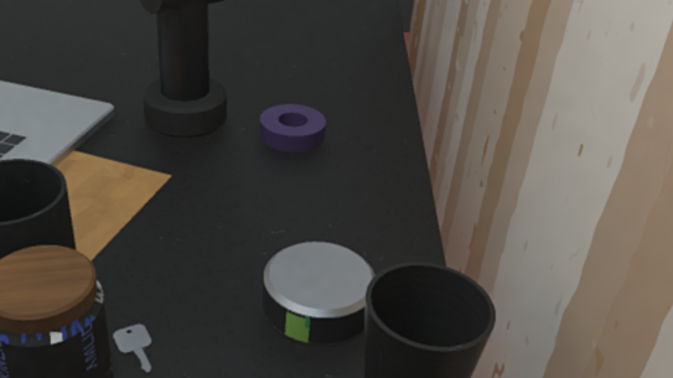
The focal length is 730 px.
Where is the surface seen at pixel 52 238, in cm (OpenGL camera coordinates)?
(-19.1, -3.3, -47.4)

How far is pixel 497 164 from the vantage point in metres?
0.629

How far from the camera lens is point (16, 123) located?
73.2 cm

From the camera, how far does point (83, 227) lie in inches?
24.34

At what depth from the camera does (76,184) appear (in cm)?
67.2

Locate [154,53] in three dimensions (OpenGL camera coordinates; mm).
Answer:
(-238, 176, -931)

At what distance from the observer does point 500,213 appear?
0.609 meters

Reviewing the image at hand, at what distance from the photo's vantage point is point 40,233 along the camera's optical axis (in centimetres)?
46.3

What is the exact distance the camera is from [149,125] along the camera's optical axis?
0.766 m

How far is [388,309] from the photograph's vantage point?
45.2 cm

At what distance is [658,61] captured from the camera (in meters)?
0.356
